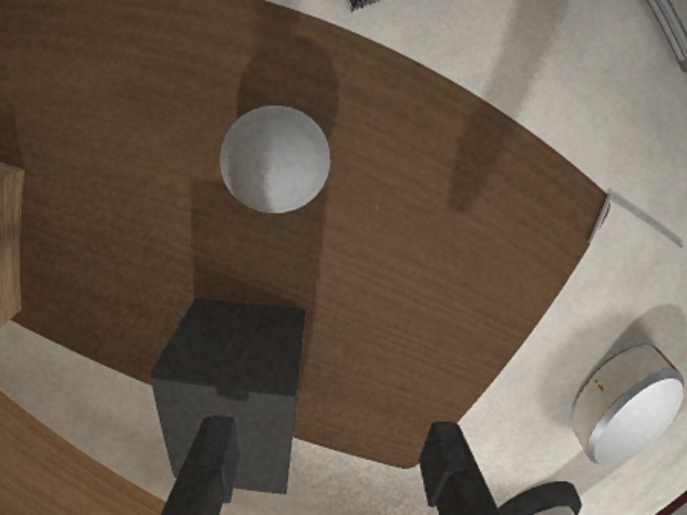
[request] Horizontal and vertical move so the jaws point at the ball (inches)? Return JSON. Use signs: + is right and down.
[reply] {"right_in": -0.8, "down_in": -3.3}
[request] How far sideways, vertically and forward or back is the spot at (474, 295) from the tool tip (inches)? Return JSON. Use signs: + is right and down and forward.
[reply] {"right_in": 2.8, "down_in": -0.8, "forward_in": 2.9}
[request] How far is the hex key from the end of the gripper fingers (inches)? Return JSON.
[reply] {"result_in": 7.3}
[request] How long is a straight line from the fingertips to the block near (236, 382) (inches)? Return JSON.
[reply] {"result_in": 1.6}
